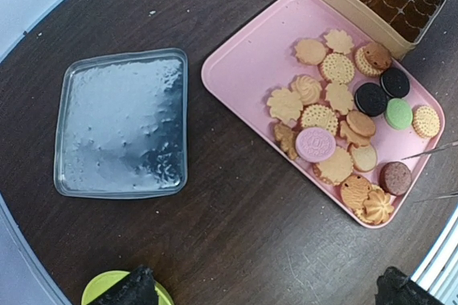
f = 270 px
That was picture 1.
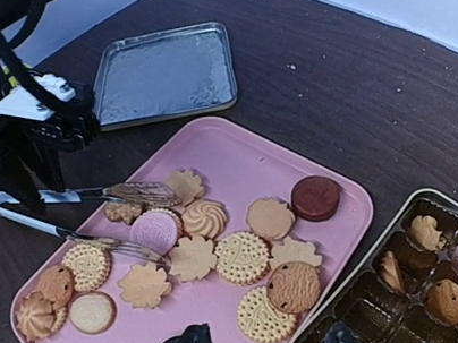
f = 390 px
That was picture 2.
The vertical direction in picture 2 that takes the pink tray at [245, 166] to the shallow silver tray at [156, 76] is up.
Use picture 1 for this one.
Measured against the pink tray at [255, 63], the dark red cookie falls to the right in the image.
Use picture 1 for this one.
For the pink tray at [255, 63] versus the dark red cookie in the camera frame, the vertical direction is up.
